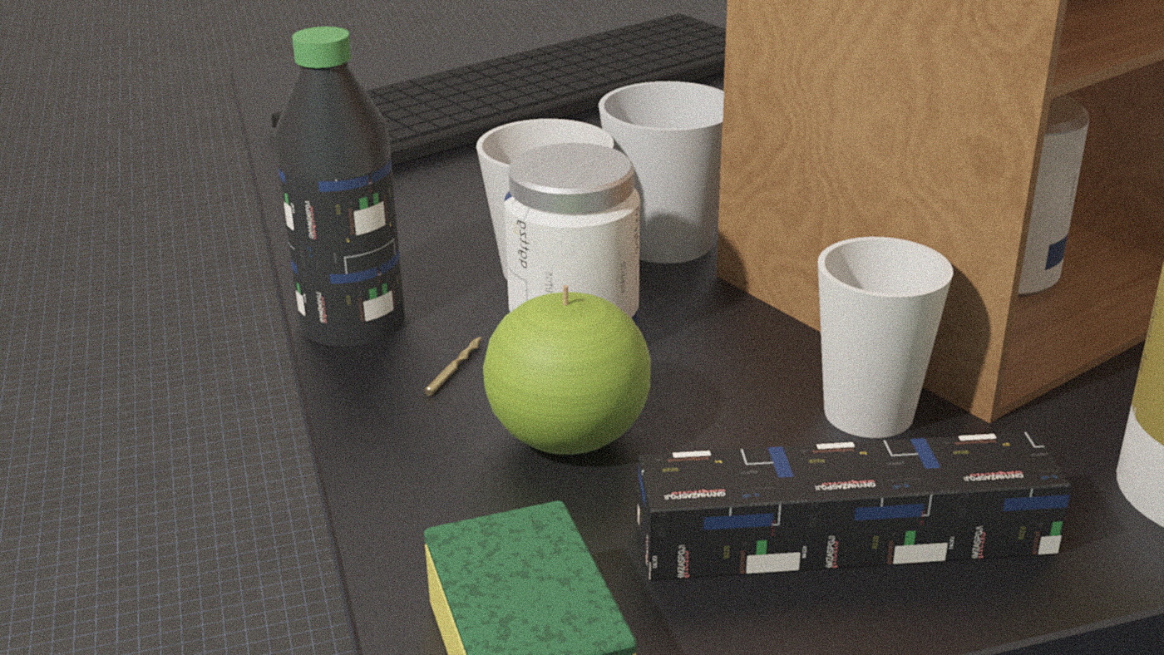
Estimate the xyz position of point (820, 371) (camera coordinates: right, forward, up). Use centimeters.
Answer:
(13.3, 74.4, -2.5)

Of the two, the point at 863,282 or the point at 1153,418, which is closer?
the point at 1153,418

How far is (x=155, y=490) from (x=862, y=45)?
1.399 m

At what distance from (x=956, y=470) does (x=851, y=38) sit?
23.6 centimetres

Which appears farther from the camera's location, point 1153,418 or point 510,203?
point 510,203

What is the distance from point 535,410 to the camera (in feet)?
2.093

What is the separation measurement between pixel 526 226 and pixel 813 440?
18.8 centimetres

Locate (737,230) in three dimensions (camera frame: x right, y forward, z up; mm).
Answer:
(95, 816, 59)

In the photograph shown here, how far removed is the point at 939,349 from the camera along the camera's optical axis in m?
0.710

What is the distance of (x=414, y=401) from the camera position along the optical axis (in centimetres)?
72.3

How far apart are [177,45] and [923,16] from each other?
3.211m

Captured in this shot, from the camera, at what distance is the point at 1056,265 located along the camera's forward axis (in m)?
0.800

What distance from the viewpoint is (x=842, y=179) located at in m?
0.729

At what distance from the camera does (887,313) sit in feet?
2.104

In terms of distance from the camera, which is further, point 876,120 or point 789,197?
point 789,197

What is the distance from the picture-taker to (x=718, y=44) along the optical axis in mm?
1206

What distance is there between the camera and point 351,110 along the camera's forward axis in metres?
0.720
